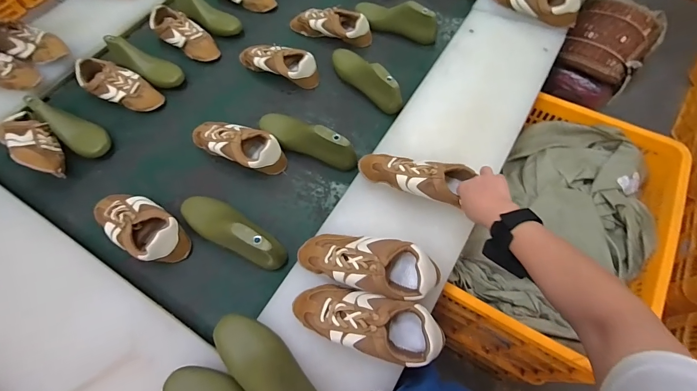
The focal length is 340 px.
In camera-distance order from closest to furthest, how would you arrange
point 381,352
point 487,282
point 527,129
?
point 381,352 < point 487,282 < point 527,129

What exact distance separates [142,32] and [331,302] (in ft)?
3.165

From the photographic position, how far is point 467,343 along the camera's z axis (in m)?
0.964

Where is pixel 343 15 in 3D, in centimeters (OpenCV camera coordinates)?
(-1.4, -48.7, 92.5)

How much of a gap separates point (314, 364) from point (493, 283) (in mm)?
440

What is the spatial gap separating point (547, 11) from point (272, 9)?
75.1 cm

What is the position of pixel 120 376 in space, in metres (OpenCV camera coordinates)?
(-0.367, 0.291, 0.551)

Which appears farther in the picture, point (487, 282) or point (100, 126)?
point (100, 126)

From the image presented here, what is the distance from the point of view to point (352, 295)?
0.552m

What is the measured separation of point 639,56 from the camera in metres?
1.079

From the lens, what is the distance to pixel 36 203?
28.98 inches

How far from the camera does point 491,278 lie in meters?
0.767

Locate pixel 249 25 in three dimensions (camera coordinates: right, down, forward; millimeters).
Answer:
(-296, -509, 1023)

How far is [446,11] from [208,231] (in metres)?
0.895

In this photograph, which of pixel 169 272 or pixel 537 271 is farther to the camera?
pixel 169 272

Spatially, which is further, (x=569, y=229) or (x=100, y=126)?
(x=100, y=126)

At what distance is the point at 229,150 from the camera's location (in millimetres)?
729

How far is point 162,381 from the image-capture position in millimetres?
516

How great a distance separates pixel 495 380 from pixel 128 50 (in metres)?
1.471

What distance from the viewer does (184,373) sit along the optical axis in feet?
1.703

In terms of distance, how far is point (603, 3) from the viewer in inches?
45.02

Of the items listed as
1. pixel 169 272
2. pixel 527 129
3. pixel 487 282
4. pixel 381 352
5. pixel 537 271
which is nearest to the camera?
pixel 537 271

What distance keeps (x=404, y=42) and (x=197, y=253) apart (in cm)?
75.3
